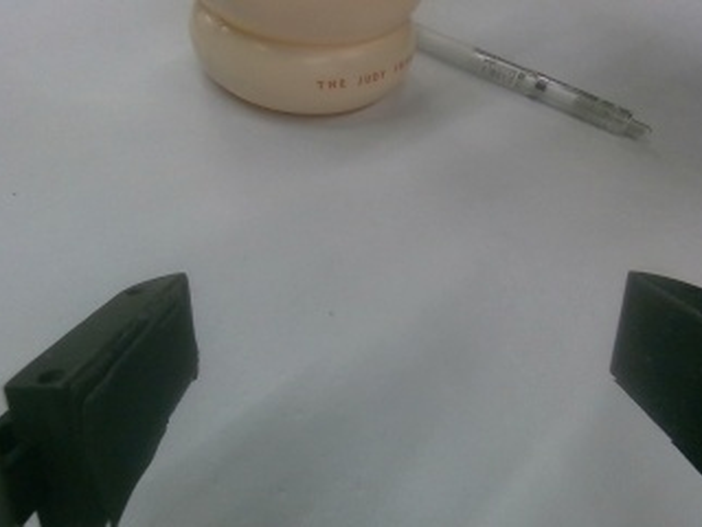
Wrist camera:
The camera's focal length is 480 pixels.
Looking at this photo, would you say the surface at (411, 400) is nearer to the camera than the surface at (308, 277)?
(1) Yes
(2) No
1
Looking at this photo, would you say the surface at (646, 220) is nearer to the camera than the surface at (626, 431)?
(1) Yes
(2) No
2
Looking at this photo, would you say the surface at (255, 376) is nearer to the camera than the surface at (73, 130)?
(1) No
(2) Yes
2
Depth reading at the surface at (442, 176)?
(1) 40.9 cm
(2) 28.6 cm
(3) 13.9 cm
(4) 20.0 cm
4
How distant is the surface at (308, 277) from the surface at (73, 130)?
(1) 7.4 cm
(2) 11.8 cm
2
